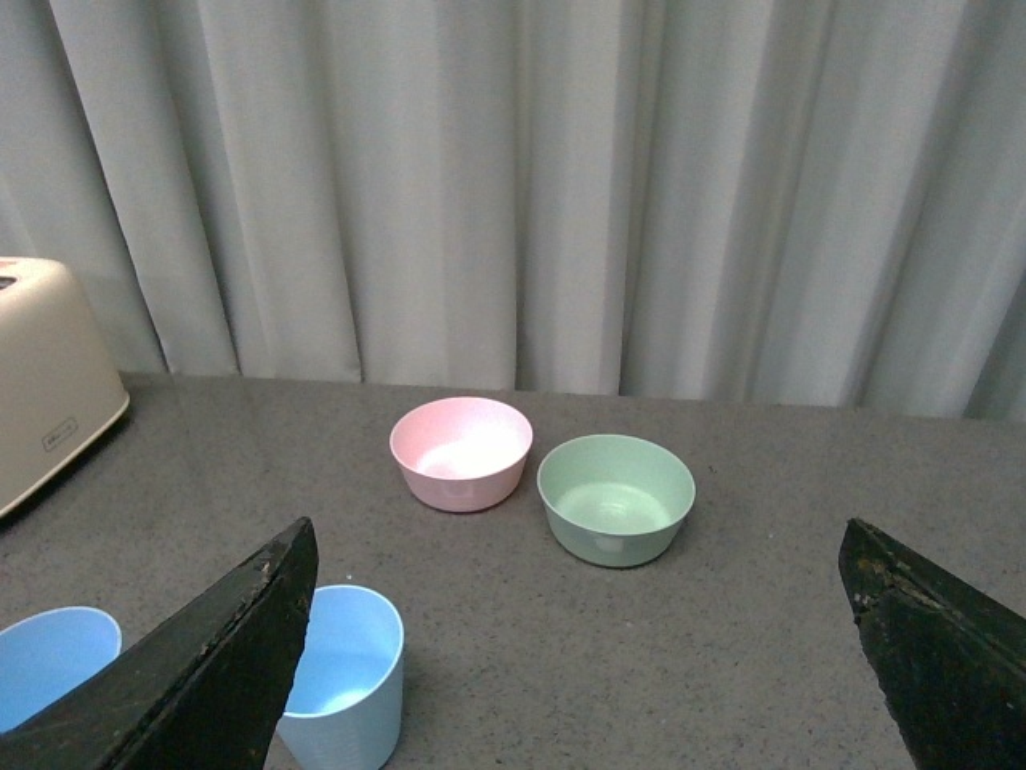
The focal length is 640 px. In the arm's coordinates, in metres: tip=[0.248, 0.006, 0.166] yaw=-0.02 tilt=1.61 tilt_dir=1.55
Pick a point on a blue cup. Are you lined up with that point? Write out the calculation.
Blue cup: at (58, 648)
Spot straight below the gripper: below the image
Gap right in the image ~ -0.254 m
Gap up in the image ~ 0.152 m
Image right, in the arm's axes = (cos(yaw), sin(yaw)) = (cos(-0.02), sin(-0.02)) = (1.000, -0.020)
Image up, in the arm's axes = (-sin(yaw), cos(yaw)) = (0.020, 1.000)
Move = gap right * image right + gap up * image up = -0.254 * (1.000, -0.020) + 0.152 * (0.020, 1.000) = (-0.251, 0.157) m
New position = tip + move = (0.248, 0.006) + (-0.251, 0.157) = (-0.003, 0.163) m
Length of the move = sqrt((-0.251)**2 + 0.157**2) = 0.296 m
Lined up (within 0.02 m)? 0.296 >= 0.02, so no
